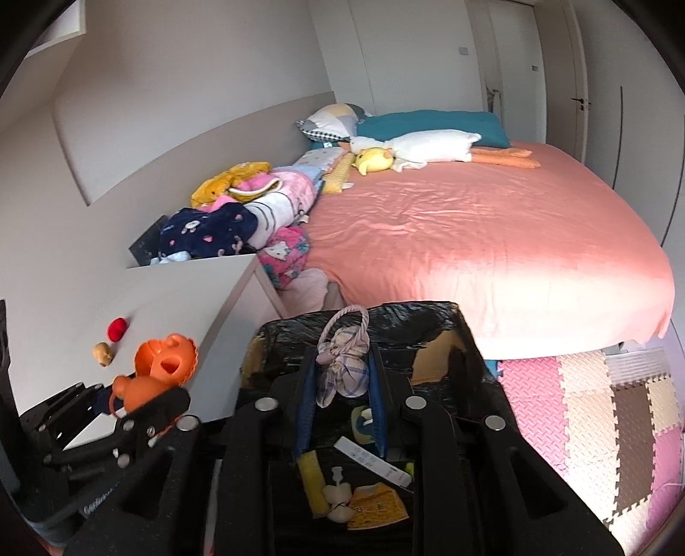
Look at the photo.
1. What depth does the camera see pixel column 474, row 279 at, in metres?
Roughly 0.685 m.
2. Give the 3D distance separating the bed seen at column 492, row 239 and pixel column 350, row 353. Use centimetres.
Roughly 80.1 cm.
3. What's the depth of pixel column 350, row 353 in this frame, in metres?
Roughly 0.115 m.
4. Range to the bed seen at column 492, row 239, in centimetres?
Roughly 73.6 cm.
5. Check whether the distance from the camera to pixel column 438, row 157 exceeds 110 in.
Nope.
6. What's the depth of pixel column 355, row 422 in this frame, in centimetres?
Roughly 45.7 cm.
